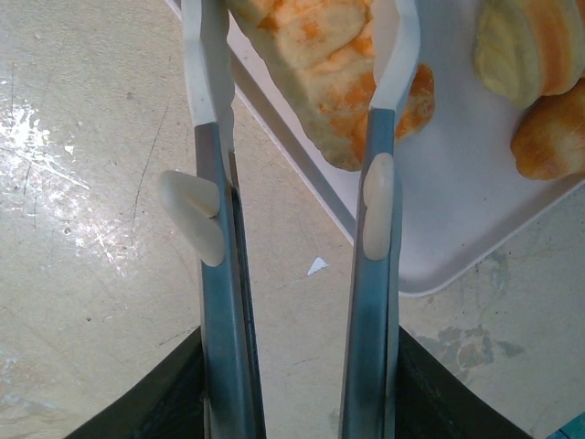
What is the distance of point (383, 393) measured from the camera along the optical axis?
68mm

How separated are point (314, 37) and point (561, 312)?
12.39 inches

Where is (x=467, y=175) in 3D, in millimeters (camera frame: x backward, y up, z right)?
(-218, 26, 107)

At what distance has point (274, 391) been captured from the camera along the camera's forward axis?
25.5 cm

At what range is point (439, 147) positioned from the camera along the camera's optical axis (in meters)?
0.207

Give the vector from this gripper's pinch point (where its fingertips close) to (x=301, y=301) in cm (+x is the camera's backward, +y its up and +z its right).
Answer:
(-13.4, -2.1, 0.4)

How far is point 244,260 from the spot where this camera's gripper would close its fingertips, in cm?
2.9

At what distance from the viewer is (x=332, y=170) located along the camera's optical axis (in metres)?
0.198

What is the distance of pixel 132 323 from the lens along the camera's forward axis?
0.682 feet

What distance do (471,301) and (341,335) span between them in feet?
0.335

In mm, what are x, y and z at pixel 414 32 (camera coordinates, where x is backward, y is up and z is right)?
(-91, 47, 31)

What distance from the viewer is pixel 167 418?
2.38 inches

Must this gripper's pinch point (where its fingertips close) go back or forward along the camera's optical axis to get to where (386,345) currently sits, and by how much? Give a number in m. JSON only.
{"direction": "back", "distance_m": 0.026}

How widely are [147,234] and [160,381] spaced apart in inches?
5.44

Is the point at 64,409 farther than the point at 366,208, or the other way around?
the point at 64,409

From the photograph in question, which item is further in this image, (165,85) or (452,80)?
(452,80)

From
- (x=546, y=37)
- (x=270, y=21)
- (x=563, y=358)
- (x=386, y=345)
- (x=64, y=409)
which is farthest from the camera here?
(x=563, y=358)

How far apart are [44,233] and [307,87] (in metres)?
0.152

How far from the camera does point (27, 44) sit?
0.483ft

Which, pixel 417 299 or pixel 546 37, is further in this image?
pixel 417 299

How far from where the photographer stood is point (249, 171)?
0.620ft

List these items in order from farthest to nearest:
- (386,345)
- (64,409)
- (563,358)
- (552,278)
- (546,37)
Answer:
(563,358), (552,278), (64,409), (546,37), (386,345)

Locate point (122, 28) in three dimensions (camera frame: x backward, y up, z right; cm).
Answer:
(-15.2, 8.1, -7.3)

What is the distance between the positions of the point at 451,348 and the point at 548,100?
18.9cm

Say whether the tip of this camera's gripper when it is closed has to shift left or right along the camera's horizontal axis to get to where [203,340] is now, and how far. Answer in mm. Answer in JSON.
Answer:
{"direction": "left", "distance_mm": 20}

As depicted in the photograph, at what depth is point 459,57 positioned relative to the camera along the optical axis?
0.189 m

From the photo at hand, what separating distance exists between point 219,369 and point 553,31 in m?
0.189
